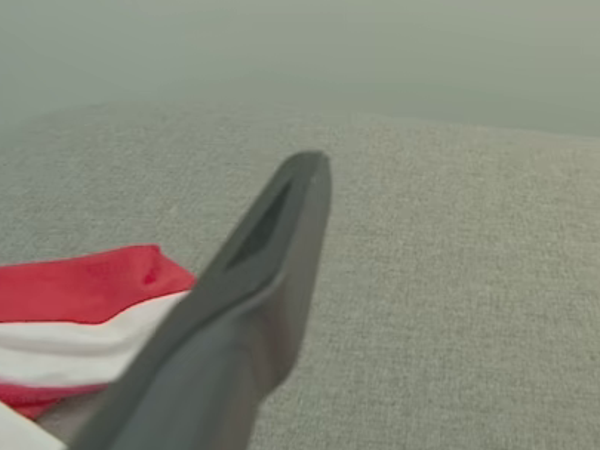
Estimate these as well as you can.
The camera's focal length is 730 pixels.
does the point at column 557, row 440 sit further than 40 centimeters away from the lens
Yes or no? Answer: No
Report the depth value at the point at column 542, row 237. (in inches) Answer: It's roughly 13.8 inches from the lens.
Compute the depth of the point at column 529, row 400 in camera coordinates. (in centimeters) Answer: Its depth is about 27.0 centimeters.
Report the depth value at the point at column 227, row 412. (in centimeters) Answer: Around 7.7 centimeters.
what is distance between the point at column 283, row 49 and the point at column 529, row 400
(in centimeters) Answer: About 57.1 centimeters apart.
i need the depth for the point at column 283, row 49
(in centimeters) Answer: About 77.2 centimeters.
